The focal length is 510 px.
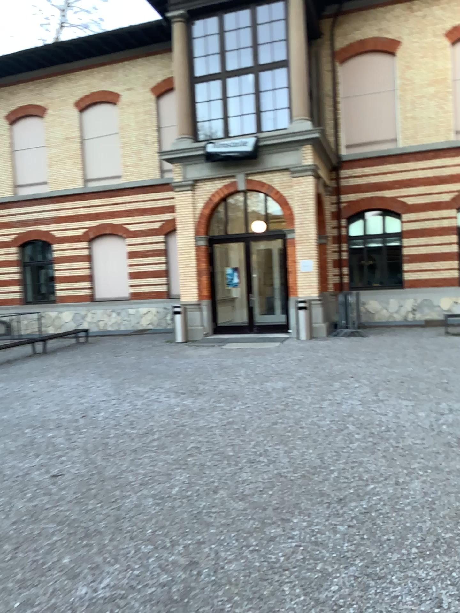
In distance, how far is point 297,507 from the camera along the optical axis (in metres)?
3.58

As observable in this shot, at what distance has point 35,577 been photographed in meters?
2.92

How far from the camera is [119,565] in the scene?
9.82ft

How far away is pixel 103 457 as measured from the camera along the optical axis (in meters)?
4.77

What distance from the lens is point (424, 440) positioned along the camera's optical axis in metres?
4.76

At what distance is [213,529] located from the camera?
11.0 ft

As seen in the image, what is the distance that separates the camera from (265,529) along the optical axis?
330cm

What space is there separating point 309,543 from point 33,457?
297cm

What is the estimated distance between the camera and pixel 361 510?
3.47 metres

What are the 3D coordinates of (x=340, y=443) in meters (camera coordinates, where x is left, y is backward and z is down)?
(-1.06, -4.82, 1.37)

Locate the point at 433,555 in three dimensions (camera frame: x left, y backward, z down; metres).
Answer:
(-1.17, -2.89, 1.46)

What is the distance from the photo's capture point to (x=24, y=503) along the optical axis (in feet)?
12.9

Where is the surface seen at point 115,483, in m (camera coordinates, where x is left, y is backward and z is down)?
(0.94, -4.18, 1.52)

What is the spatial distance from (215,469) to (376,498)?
1.39 meters
